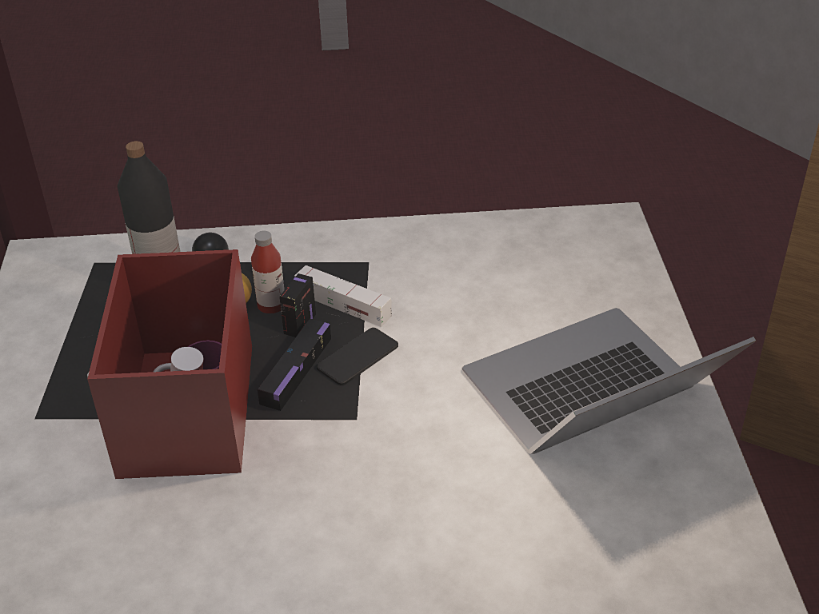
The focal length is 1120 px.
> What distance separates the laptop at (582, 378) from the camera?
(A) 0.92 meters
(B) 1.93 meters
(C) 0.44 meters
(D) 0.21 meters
(B)
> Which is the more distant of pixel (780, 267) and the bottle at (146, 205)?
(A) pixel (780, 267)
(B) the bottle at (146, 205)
(A)
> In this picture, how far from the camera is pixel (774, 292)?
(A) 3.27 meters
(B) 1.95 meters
(A)
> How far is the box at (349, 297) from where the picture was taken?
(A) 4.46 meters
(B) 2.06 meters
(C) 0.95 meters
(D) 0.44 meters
(B)
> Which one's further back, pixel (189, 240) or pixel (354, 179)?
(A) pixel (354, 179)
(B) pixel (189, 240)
(A)
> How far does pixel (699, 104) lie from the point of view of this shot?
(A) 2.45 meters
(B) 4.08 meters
(B)
